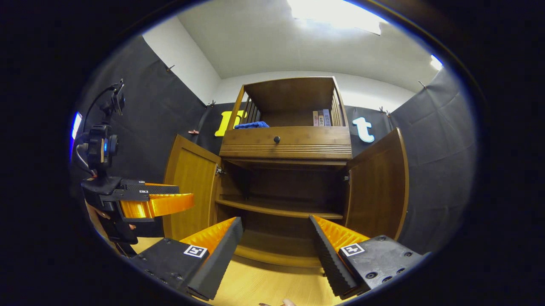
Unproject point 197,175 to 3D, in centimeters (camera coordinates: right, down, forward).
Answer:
(-29.4, 8.4, 46.3)

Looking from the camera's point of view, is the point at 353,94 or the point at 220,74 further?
the point at 220,74

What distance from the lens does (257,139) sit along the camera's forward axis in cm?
58.2

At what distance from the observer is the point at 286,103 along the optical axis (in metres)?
0.99

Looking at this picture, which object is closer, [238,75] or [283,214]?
[283,214]

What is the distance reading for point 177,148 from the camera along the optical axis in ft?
1.23

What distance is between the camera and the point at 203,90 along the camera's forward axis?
173.8cm

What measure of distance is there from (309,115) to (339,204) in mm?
762

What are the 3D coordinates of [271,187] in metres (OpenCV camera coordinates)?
(-0.017, 0.229, 0.850)

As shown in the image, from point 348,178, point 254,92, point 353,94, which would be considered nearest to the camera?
point 348,178

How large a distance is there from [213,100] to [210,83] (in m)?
0.87

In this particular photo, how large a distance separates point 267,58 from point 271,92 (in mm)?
1631

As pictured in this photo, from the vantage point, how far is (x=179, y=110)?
992 mm

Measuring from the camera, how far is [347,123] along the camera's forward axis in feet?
1.63

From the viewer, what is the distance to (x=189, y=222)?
1.269ft

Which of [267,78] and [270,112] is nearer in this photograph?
[270,112]

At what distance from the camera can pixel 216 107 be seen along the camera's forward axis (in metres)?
1.37

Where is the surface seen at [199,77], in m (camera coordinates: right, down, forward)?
(-1.171, -1.410, 1.579)

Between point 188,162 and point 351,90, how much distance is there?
7.272ft

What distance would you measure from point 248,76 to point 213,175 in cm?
239.3

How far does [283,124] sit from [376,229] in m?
0.96

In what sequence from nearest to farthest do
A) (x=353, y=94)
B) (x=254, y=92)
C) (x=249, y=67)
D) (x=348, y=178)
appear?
1. (x=348, y=178)
2. (x=254, y=92)
3. (x=353, y=94)
4. (x=249, y=67)

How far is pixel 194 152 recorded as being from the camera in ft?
1.48
